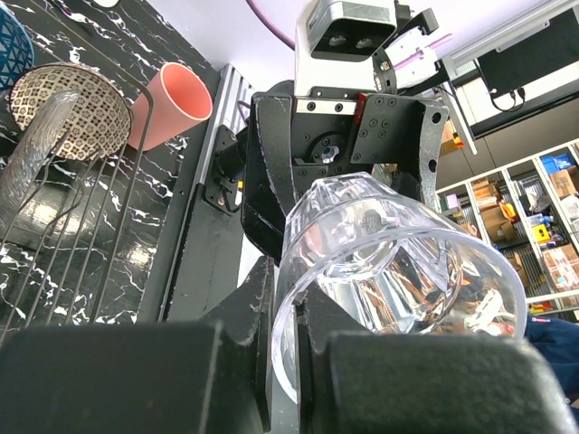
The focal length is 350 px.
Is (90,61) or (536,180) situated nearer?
(90,61)

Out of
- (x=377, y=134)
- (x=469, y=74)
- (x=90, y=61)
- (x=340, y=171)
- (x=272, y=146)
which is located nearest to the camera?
(x=272, y=146)

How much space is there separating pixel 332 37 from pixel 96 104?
1.045ft

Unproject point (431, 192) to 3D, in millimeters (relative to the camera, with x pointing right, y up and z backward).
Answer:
(99, 20, -246)

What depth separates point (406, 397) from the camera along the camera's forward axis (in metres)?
0.030

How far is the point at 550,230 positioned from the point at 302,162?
167.01 inches

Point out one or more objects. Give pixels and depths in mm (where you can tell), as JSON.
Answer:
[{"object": "rack", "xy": [137, 181], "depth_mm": 523}, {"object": "clear glass bowl", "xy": [32, 149]}, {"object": "blue patterned bowl", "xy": [14, 46]}, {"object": "pink cup", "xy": [173, 103], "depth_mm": 454}, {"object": "clear tumbler", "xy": [398, 262]}, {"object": "beige lattice bowl", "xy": [98, 110], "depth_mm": 407}]

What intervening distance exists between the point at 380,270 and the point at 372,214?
53 mm

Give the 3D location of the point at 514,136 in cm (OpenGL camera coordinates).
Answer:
(266.0, 99.3, -415.5)

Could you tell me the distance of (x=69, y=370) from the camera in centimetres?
3.1

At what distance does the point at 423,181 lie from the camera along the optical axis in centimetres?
24.3

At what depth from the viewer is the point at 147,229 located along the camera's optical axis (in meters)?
0.512

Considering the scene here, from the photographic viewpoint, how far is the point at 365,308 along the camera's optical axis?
15.6 centimetres

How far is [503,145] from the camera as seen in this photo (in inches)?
165.61

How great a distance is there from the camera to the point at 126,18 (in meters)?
0.619

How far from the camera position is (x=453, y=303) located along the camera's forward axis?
0.455ft

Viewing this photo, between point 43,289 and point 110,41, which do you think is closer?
point 43,289

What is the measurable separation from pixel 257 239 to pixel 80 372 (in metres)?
0.215
